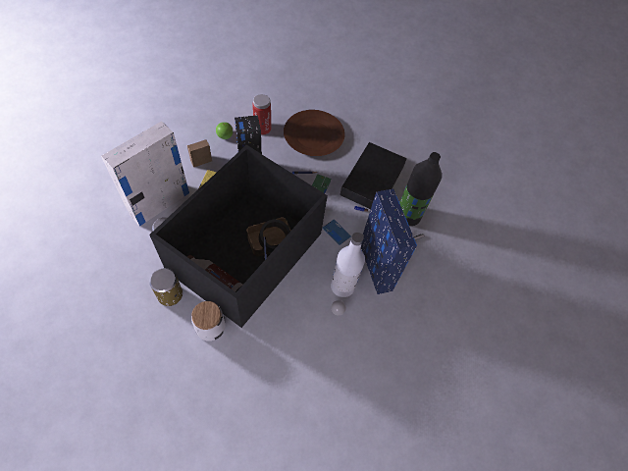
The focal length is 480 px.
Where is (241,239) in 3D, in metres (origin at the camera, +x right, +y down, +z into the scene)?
(-0.230, 0.014, 1.523)

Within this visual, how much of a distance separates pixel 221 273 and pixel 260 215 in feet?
0.894

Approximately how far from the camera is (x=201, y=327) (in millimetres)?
1265

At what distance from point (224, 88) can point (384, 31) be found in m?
0.775

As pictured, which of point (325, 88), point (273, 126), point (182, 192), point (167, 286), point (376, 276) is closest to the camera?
point (167, 286)

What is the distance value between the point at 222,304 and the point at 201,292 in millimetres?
88

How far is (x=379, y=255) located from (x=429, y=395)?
0.412 metres

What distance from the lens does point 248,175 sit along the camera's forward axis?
1546mm

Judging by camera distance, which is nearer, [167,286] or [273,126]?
[167,286]

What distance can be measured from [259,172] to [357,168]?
358 mm

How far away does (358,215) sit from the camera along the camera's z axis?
1606mm

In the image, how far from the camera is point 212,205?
1450 millimetres

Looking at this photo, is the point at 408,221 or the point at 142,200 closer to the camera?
the point at 142,200

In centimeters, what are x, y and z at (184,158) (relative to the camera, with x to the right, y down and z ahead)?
(-45.3, -27.0, 167.3)

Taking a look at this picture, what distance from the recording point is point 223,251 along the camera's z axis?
149.7 centimetres

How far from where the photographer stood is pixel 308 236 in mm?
1447

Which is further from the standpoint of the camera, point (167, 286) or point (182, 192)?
point (182, 192)

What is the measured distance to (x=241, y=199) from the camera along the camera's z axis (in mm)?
1600

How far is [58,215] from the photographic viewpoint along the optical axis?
1.523 meters

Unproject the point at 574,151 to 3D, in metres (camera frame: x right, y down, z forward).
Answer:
(0.997, -0.321, 1.825)

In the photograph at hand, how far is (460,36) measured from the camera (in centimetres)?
212.4

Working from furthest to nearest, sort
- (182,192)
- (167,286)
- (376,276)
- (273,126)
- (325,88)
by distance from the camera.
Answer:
(325,88) → (273,126) → (182,192) → (376,276) → (167,286)

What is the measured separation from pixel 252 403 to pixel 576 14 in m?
2.294
